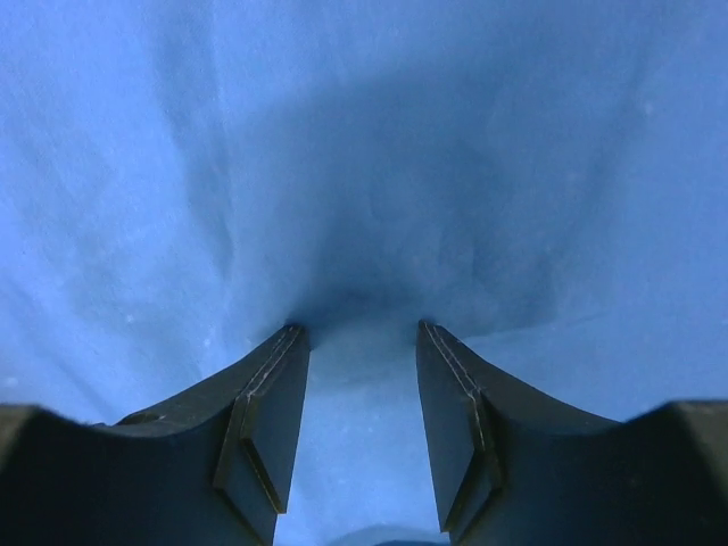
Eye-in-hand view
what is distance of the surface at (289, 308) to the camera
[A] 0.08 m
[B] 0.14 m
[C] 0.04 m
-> B
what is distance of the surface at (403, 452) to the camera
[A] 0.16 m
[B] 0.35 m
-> A
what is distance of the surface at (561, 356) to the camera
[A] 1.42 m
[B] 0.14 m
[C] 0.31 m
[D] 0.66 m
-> B
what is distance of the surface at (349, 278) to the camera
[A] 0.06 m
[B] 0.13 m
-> B
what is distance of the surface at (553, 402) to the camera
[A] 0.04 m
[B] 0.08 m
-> B
